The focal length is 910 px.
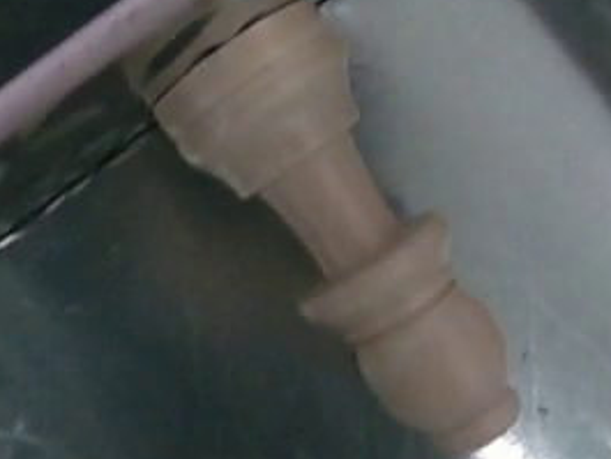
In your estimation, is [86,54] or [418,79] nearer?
[86,54]

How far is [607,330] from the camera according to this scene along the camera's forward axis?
94 millimetres

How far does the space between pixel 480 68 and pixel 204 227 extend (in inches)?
1.24

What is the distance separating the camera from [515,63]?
0.092m

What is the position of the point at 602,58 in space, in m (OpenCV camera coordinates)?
(0.029, -0.017, 0.093)

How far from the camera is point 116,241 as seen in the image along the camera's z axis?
9.1 centimetres

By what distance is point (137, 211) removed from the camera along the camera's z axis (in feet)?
0.298

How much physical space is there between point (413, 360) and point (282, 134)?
23mm

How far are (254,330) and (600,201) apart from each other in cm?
3.7

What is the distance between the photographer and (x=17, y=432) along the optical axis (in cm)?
9.1

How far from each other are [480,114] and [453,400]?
0.029m

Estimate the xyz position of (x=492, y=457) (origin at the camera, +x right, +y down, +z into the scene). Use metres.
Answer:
(0.019, 0.024, 0.094)

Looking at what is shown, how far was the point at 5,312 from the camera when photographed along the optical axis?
9.1cm

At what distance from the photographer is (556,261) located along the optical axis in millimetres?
94

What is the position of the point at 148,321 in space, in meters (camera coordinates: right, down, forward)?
(-0.016, 0.010, 0.092)

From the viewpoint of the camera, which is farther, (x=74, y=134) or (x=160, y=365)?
(x=160, y=365)

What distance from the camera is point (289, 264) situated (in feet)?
0.302

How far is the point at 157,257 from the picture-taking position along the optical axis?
0.299 feet
